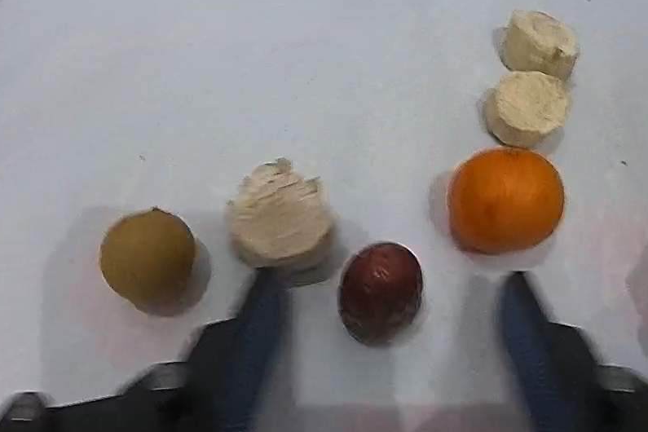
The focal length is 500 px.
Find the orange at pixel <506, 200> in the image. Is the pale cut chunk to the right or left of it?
Left.
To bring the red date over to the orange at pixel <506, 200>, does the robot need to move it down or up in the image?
Up.
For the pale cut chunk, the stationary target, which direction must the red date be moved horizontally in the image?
Left.
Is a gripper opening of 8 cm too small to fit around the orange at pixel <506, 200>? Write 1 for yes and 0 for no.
0
